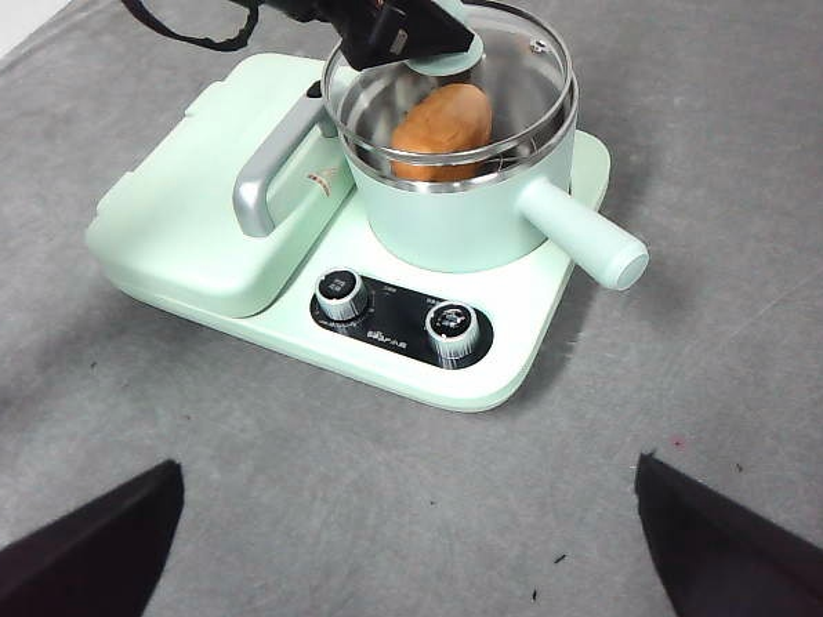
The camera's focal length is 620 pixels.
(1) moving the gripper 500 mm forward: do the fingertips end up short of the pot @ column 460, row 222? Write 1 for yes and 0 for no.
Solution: 0
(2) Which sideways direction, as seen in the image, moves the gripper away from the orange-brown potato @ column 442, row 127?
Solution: Left.
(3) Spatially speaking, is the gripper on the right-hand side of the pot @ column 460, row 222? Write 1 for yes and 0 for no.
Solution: 0
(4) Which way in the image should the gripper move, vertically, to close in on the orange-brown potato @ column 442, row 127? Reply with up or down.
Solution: Up.
